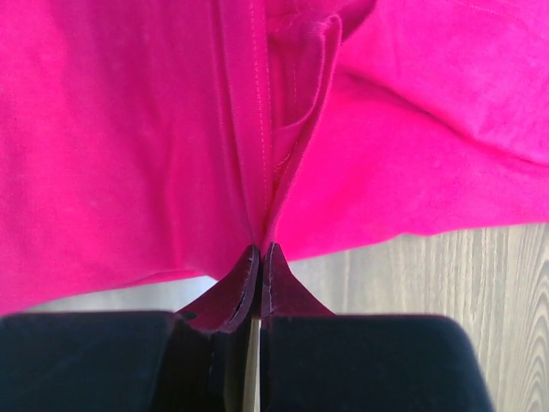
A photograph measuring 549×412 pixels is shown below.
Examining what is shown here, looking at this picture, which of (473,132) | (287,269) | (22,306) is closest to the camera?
(287,269)

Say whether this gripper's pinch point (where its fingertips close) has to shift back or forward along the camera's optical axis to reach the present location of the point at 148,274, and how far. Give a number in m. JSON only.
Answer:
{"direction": "forward", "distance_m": 0.034}

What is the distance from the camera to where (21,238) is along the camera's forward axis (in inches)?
6.57

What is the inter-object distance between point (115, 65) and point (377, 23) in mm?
132

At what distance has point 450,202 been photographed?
212 millimetres

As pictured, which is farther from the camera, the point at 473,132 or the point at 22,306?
the point at 473,132

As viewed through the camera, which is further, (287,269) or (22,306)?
(22,306)

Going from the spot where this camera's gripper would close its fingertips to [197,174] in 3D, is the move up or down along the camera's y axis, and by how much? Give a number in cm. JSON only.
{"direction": "up", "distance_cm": 3.7}

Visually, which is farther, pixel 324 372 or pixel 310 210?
pixel 310 210

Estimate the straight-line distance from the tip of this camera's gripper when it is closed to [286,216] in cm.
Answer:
4.5

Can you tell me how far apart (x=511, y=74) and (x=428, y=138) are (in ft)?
0.209

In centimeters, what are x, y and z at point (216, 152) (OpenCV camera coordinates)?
(-3.0, -2.8, 17.0)

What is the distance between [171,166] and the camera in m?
0.176

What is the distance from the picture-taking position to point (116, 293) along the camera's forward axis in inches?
7.70

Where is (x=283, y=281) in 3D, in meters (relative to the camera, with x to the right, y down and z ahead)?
(0.002, 0.021, 0.100)

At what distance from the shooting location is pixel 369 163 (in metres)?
0.194

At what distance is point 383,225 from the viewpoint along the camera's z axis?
207 millimetres

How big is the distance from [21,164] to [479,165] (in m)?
0.258

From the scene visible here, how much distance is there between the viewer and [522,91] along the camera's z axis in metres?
0.202

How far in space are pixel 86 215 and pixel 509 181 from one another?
25.7cm

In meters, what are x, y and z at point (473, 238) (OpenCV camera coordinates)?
(0.152, 0.023, 0.260)

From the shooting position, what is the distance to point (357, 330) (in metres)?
0.033

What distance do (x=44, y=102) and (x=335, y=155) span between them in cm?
14.8

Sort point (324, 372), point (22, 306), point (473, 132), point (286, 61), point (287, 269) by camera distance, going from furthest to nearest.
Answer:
point (473, 132) → point (22, 306) → point (286, 61) → point (287, 269) → point (324, 372)

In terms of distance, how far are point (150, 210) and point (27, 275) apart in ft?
0.224

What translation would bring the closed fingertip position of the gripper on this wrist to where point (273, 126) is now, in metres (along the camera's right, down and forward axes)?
(0.004, -0.058, 0.011)

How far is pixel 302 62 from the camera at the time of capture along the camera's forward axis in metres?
0.150
